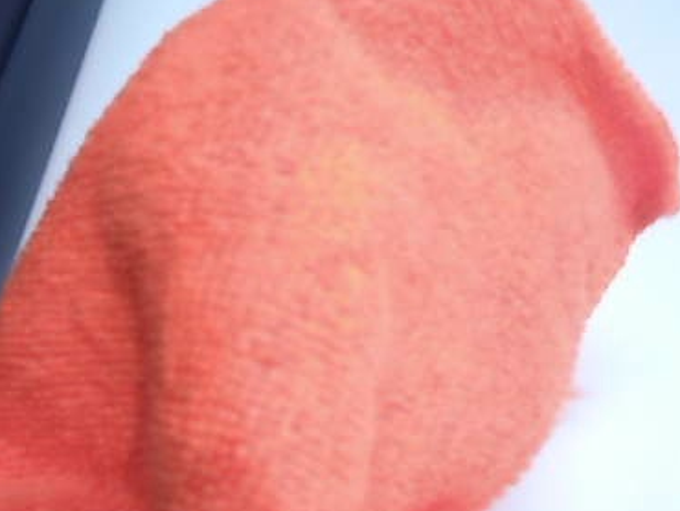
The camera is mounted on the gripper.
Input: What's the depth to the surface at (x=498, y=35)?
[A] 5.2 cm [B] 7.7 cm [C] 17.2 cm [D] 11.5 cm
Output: D
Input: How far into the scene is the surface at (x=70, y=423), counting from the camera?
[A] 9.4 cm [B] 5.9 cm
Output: A
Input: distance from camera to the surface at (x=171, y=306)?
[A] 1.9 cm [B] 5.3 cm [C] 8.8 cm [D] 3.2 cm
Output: C
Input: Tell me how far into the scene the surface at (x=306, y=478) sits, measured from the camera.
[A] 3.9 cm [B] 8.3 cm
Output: B
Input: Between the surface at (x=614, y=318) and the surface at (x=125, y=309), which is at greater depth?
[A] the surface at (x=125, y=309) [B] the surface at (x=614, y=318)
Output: B
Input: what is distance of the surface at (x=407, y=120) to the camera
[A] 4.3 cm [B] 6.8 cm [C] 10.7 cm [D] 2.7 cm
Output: C
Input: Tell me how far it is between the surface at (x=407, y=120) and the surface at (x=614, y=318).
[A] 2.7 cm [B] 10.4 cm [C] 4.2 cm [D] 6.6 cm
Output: B
